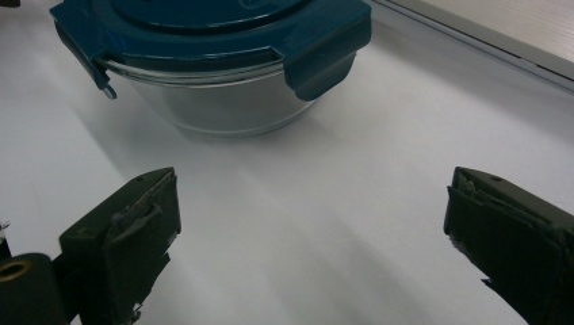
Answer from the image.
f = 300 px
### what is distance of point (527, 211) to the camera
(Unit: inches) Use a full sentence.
Along the camera's viewing axis, point (527, 211) is 2.6 inches out.

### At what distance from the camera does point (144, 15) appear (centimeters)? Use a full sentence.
The camera is separated from point (144, 15) by 12.7 centimeters.

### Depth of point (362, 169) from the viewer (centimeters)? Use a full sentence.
The distance from the camera to point (362, 169) is 16.0 centimeters.

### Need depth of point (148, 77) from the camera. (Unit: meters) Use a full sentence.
From the viewpoint of this photo, point (148, 77) is 0.120 meters away.

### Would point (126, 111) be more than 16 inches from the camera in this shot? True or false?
False.

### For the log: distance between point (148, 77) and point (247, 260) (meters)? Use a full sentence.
A straight line from point (148, 77) to point (247, 260) would be 0.090 meters long.

